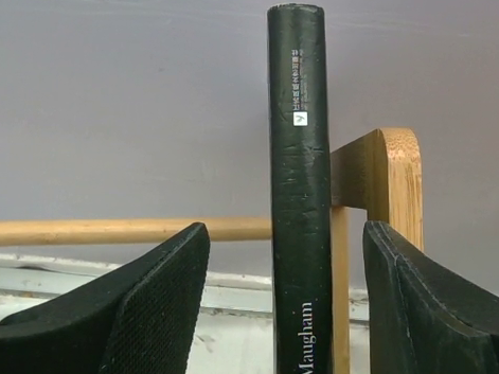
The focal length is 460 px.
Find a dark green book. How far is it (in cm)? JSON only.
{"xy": [296, 24], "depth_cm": 12.6}
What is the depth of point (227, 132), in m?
0.294
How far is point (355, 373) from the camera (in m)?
0.339
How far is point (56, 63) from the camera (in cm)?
26.4
